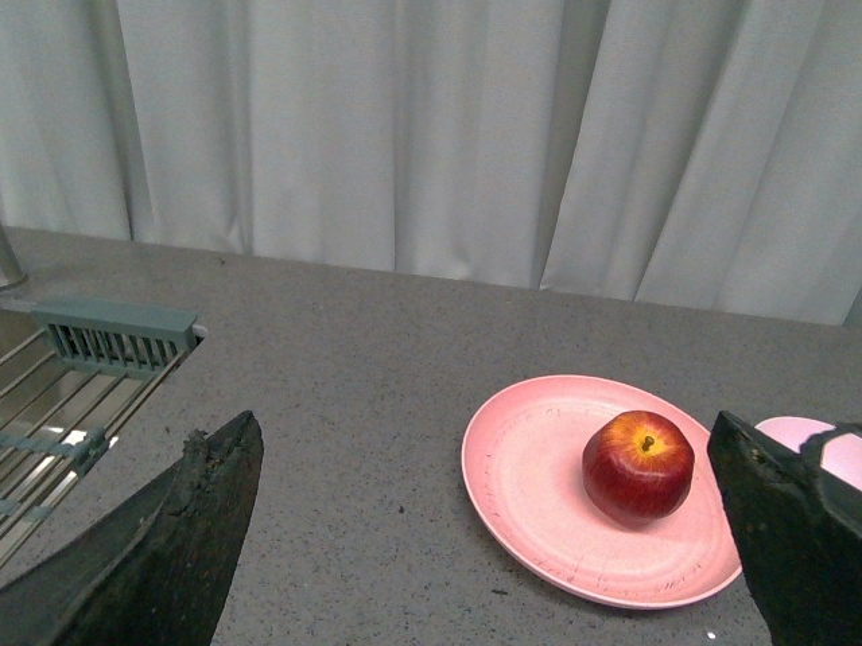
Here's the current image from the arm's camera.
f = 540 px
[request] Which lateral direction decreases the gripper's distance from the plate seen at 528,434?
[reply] Right.
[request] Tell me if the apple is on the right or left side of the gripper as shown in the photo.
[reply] Right.
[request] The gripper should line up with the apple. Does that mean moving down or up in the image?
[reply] Down.
